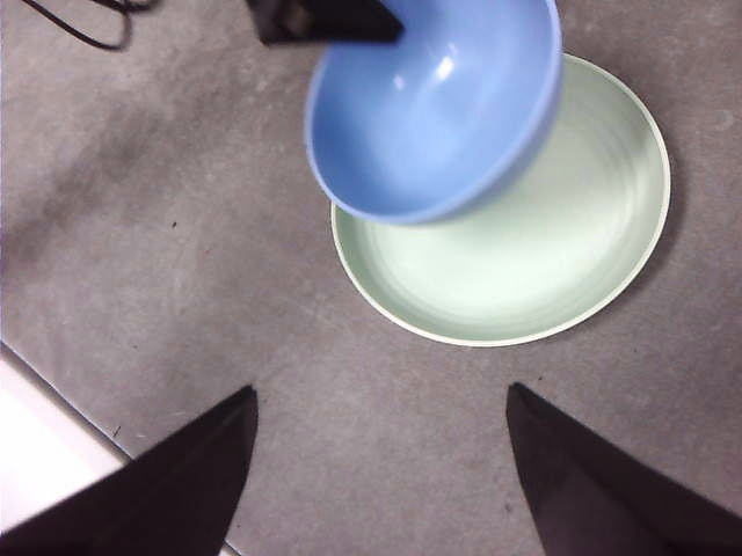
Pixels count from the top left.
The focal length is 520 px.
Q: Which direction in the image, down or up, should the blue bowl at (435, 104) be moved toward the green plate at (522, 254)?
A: Down.
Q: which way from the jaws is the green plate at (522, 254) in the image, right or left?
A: Right.
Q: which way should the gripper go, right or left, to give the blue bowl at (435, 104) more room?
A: Left.
